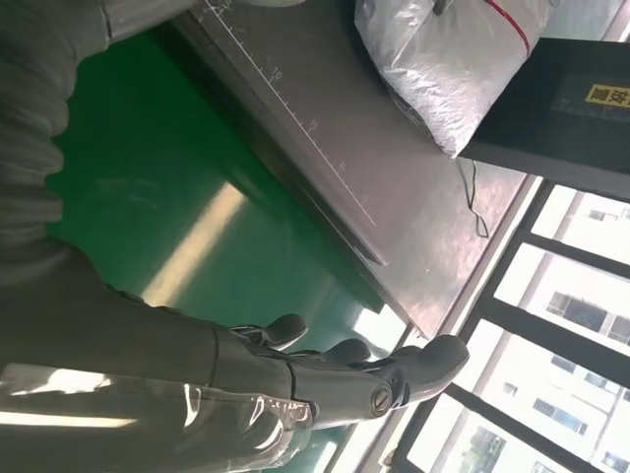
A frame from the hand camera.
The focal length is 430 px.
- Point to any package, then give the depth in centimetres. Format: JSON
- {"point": [447, 48], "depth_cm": 29.1}
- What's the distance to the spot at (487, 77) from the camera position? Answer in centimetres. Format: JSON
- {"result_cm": 32.3}
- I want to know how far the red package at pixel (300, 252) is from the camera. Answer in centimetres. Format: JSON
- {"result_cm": null}
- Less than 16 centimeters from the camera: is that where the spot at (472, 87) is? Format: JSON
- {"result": false}
